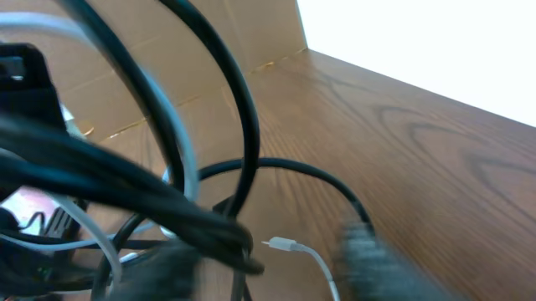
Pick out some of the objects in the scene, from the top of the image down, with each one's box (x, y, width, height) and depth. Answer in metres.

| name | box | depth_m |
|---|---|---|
| cardboard box | [0, 0, 306, 140] | 0.889 |
| white usb cable | [262, 237, 78, 64] | 0.352 |

